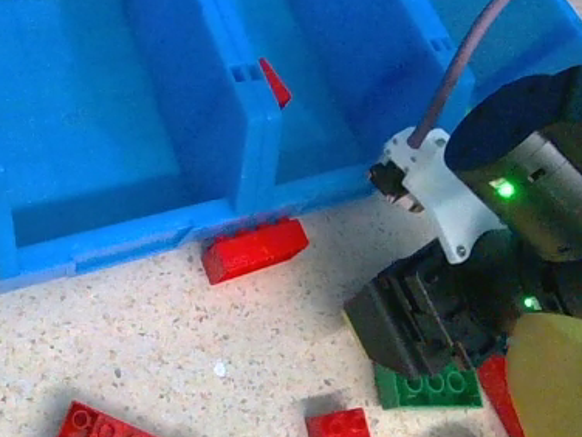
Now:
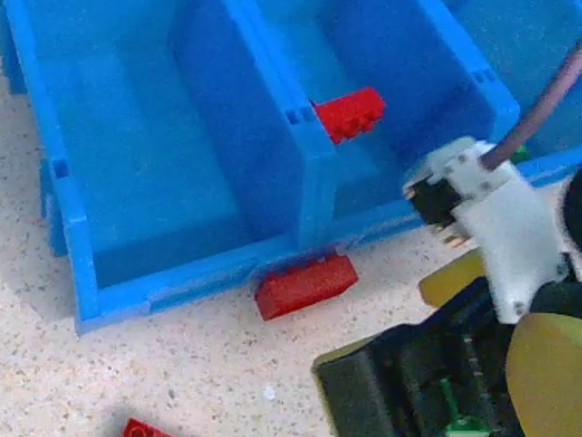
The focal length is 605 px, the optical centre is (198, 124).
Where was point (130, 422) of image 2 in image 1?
[73, 405]
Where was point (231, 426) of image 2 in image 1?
[179, 406]
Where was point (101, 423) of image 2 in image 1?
[42, 406]
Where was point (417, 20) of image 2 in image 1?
out of view
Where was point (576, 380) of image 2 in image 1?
on the gripper
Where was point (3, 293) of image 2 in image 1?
out of view
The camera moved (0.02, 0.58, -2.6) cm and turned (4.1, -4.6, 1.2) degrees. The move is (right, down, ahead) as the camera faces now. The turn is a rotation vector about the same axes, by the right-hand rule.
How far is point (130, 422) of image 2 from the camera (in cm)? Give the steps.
Match in image 1: (73, 405)
Lens distortion: small
Corrected for the turn = (73, 405) rotated by (-4.1, 4.6, -1.2) degrees = (126, 458)
Shift in y = 458 − 422 = 36 px
Pixels from centre = 458 − 124 = 334 px
Depth = (focal length × move down − pixels from centre × move ahead) / shift = (605 × 0.58 − 334 × (-2.6)) / 36 = (350.9 − (-868.4)) / 36 = 1219.3 / 36 = 33.9 cm
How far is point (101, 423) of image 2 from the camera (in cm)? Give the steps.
Match in image 1: (42, 406)
Lens distortion: small
Corrected for the turn = (42, 406) rotated by (-4.1, 4.6, -1.2) degrees = (95, 458)
Shift in y = 458 − 423 = 35 px
Pixels from centre = 458 − 124 = 334 px
Depth = (focal length × move down − pixels from centre × move ahead) / shift = (605 × 0.58 − 334 × (-2.6)) / 35 = (350.9 − (-868.4)) / 35 = 1219.3 / 35 = 34.8 cm
